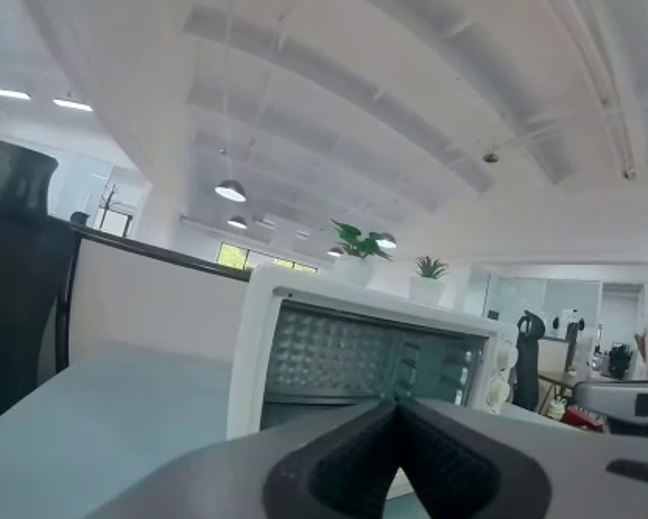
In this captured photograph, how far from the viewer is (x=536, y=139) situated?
203.9cm

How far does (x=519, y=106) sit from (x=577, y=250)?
2156 millimetres

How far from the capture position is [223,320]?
62.5cm

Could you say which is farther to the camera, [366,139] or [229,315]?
[366,139]

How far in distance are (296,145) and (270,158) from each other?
0.624m

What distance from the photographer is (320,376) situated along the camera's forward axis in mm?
459

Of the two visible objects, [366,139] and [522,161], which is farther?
[366,139]

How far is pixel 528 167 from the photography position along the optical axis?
8.392 ft

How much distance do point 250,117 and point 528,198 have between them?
4770mm

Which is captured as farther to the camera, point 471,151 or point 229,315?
point 471,151

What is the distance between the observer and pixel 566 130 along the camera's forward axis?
5.583 ft

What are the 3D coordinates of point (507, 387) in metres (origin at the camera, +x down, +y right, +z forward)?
(0.216, 0.294, 0.278)

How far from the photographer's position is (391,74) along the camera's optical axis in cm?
242.2

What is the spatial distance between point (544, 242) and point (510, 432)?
13.545 ft

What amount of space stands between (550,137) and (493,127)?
2.577ft

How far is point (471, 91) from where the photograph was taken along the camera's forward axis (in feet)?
6.827

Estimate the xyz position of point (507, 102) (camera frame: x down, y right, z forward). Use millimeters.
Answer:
(-1922, 1945, 1921)

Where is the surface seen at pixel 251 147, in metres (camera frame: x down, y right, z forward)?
(-1.994, -1.360, 4.200)

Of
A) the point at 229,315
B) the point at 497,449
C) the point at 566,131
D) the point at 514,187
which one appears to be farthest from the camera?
the point at 514,187

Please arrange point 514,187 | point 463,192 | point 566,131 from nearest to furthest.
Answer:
point 566,131, point 514,187, point 463,192

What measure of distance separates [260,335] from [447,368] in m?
0.334

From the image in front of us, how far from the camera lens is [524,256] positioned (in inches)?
111.42

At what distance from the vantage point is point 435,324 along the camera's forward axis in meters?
0.257
